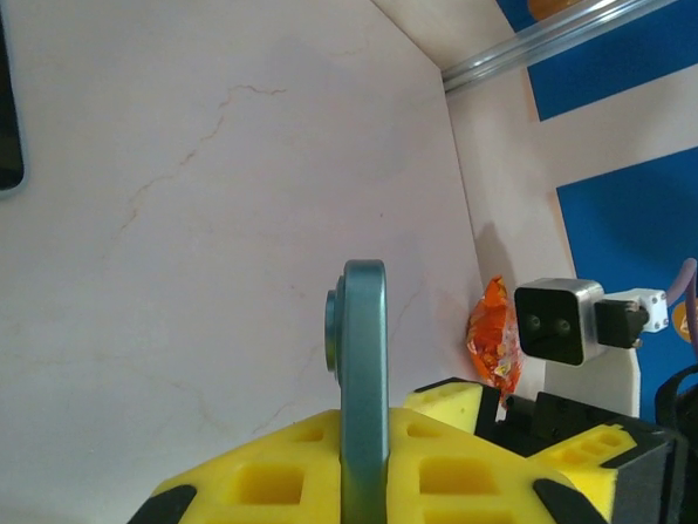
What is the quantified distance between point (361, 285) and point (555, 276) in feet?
2.256

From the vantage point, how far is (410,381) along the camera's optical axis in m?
0.459

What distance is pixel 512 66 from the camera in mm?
742

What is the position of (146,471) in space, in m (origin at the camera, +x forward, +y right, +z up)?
(0.231, -0.101, -0.105)

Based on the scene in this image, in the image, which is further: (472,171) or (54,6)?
(472,171)

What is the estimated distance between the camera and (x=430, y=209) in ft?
1.972

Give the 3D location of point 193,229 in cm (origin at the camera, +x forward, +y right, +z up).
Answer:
(28.9, -9.7, 2.0)

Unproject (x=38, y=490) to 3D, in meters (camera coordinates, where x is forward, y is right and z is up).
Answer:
(0.193, -0.130, -0.096)

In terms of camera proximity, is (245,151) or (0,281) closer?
(0,281)

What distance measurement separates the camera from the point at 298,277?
1.175 feet

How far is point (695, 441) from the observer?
241mm

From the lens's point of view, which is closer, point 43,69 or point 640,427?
point 640,427

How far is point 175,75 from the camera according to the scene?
30.4cm

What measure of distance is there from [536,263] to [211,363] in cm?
57.1

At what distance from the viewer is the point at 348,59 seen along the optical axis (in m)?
0.509

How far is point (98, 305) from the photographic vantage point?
9.09 inches

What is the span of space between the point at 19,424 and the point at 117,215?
0.110 meters

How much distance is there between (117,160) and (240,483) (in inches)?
9.42

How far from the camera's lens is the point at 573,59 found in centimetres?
69.6

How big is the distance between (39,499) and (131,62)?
0.236 meters

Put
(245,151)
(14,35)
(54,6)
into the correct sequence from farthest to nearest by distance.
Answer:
1. (245,151)
2. (54,6)
3. (14,35)

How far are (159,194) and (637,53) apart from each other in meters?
0.696

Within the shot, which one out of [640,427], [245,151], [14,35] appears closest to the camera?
[640,427]
